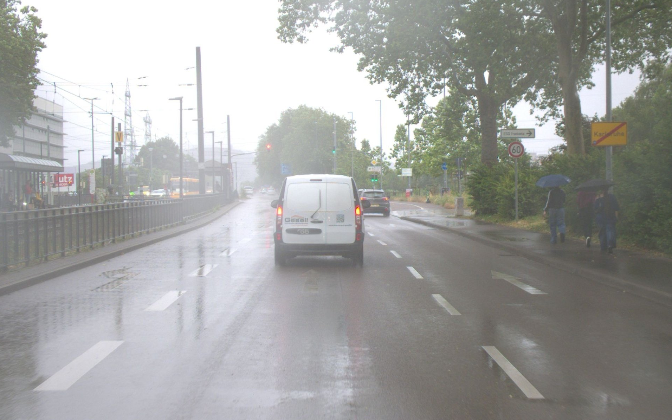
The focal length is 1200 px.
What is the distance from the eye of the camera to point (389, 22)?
1914 inches

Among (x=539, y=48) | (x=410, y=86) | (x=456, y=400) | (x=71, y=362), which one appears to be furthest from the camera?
(x=410, y=86)

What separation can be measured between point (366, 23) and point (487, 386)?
138ft

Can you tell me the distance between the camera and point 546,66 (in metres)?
43.1

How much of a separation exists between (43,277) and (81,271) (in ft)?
4.76

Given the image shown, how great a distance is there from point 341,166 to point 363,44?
2675 cm

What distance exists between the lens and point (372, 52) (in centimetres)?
4873

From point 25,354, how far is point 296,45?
44293mm

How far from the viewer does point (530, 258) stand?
2541 cm

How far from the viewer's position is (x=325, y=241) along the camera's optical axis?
878 inches

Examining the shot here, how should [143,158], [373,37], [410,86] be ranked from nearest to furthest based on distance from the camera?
1. [143,158]
2. [373,37]
3. [410,86]

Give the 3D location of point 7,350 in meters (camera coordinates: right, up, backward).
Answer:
(-2.60, -1.11, -9.52)

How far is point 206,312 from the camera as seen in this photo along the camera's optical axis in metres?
13.0

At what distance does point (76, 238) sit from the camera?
947 inches

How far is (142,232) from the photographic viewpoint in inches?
1290

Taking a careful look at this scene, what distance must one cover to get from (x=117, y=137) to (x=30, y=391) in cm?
3695

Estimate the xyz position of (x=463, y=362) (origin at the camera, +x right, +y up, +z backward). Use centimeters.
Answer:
(100, -118, -941)

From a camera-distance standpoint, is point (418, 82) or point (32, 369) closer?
point (32, 369)

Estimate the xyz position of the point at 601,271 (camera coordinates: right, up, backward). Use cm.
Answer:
(456, -106, -2069)

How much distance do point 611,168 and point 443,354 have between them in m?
24.6

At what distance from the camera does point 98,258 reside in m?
22.8

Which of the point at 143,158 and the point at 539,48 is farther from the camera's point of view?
the point at 143,158

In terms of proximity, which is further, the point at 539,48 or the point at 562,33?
the point at 562,33
